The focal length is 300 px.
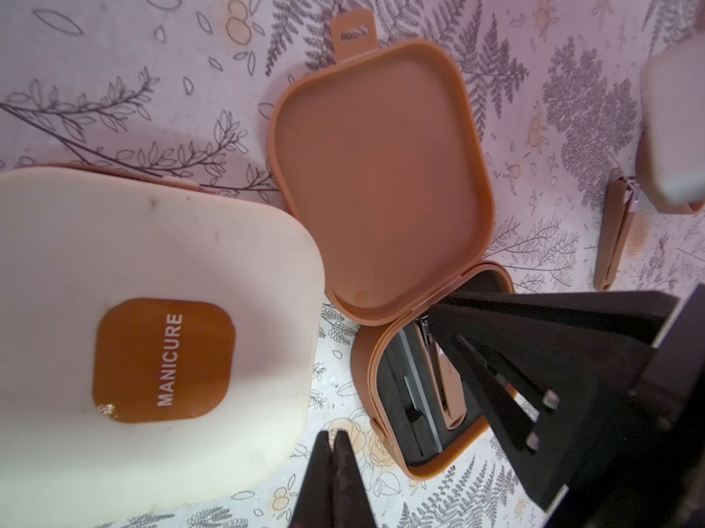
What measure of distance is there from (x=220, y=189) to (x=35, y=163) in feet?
0.18

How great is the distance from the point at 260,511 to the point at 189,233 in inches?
5.57

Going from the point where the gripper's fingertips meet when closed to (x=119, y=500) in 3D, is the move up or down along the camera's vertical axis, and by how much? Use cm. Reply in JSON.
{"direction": "down", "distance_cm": 1.9}

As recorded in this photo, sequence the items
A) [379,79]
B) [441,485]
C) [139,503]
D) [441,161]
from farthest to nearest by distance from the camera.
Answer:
[441,485] → [441,161] → [379,79] → [139,503]

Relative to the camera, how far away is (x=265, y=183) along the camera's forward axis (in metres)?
0.12

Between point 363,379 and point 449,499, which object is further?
point 449,499

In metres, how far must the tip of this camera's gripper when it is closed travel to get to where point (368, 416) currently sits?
0.08

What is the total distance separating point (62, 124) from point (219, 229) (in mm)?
58

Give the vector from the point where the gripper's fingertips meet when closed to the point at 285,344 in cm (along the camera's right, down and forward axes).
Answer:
(-2.0, -2.5, 1.5)

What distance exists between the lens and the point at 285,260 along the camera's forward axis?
103 millimetres

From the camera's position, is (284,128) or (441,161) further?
(441,161)

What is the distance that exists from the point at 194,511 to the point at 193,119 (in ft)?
0.52

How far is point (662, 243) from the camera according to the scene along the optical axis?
1.006 ft

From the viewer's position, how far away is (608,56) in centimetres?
21.4

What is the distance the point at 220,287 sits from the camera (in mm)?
95

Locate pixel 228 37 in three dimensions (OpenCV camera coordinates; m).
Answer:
(-0.045, -0.077, 0.107)

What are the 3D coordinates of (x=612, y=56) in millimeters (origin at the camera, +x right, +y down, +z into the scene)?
(176, -132, 216)

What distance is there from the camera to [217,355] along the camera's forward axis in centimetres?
9.7

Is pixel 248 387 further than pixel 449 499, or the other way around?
pixel 449 499

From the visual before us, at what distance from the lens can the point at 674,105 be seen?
0.831 feet

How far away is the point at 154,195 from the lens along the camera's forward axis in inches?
3.21

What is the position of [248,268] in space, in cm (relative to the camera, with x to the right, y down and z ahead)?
(-3.5, 0.1, 9.8)

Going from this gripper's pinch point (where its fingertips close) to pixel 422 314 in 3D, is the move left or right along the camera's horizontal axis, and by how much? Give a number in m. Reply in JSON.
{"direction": "right", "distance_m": 0.041}

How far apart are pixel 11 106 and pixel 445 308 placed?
0.548 ft

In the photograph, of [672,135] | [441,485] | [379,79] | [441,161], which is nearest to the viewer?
[379,79]

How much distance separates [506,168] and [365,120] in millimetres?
101

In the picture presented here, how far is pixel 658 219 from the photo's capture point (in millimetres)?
293
